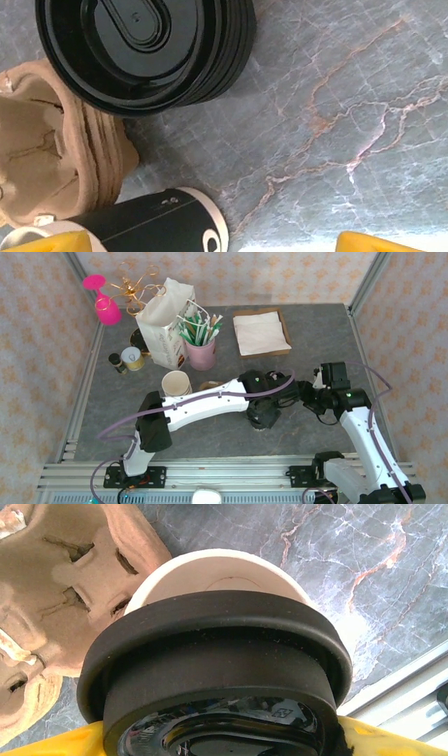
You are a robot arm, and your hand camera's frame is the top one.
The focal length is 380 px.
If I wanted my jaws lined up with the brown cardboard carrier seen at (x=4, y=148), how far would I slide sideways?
14 centimetres left
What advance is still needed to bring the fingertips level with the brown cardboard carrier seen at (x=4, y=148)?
~15 centimetres
